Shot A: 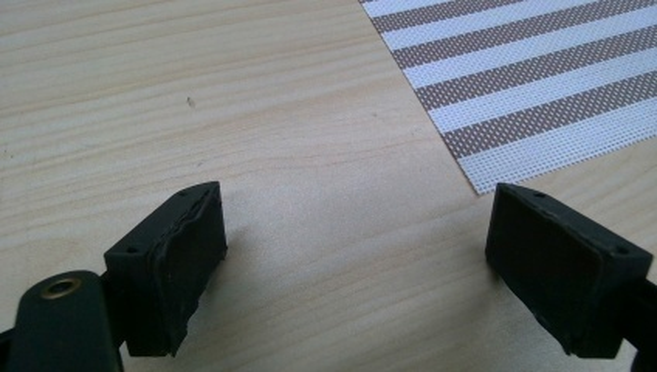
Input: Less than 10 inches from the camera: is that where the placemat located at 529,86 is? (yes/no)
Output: Yes
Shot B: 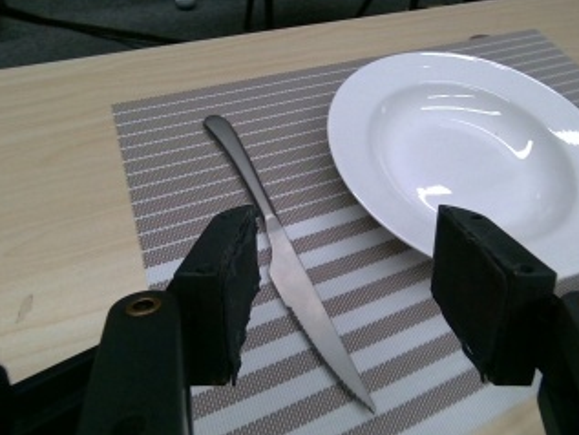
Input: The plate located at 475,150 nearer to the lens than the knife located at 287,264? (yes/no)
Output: No
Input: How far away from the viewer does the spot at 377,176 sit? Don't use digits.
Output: Ten inches
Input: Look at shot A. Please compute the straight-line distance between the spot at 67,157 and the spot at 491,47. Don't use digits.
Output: Seven inches
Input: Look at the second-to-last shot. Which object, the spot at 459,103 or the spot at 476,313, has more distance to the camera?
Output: The spot at 459,103
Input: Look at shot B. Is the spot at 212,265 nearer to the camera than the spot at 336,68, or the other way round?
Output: The spot at 212,265
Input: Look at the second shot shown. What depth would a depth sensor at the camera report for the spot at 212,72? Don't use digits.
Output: Fourteen inches
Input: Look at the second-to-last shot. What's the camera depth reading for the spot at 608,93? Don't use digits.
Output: Five inches
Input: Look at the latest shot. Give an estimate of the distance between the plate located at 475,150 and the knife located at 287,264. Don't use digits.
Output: Seven inches
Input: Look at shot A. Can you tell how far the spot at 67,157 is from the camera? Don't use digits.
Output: Five inches
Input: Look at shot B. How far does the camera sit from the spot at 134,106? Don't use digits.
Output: Twelve inches
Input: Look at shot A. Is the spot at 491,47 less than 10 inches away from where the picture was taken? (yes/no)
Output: Yes
